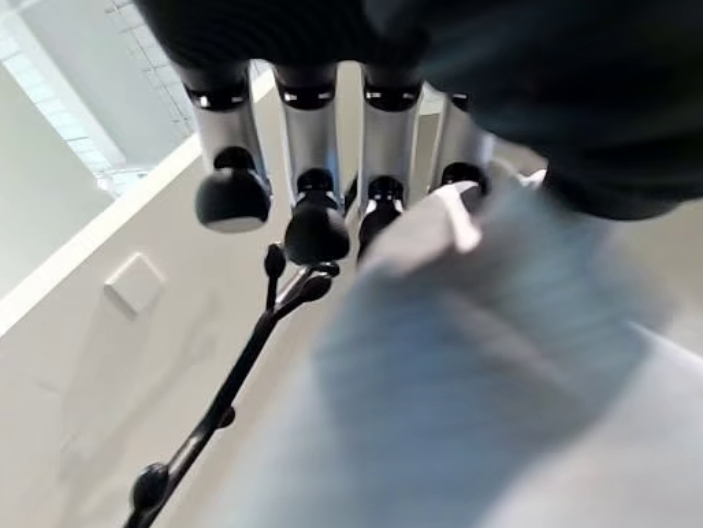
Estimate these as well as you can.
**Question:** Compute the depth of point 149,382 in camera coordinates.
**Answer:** 0.813 m.

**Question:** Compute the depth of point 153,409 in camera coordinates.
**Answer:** 0.826 m.

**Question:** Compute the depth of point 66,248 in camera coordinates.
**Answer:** 0.747 m.

